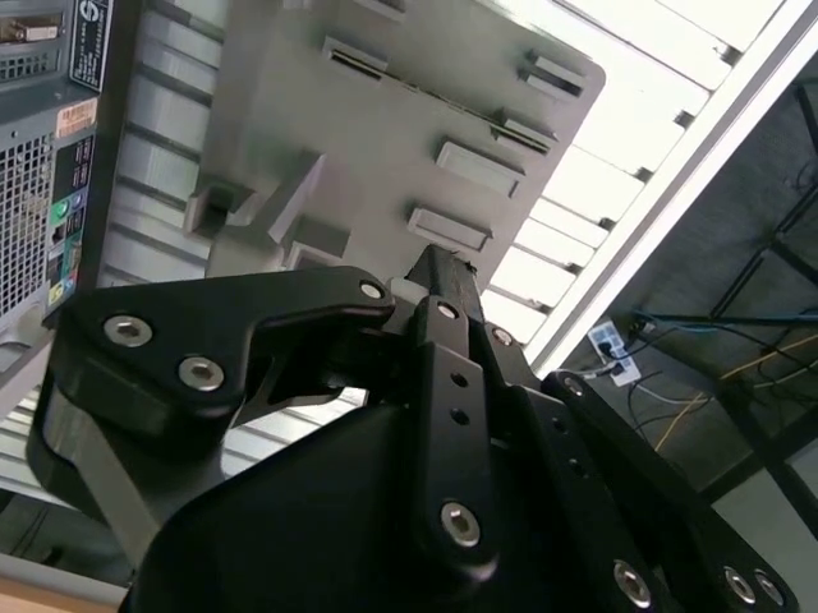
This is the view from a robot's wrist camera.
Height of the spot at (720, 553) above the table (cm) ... 27.8
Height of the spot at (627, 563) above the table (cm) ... 28.7
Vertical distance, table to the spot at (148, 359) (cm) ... 27.0
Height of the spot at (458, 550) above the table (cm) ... 29.1
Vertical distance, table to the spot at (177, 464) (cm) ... 27.8
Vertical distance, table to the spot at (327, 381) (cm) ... 24.2
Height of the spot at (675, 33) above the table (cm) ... 0.0
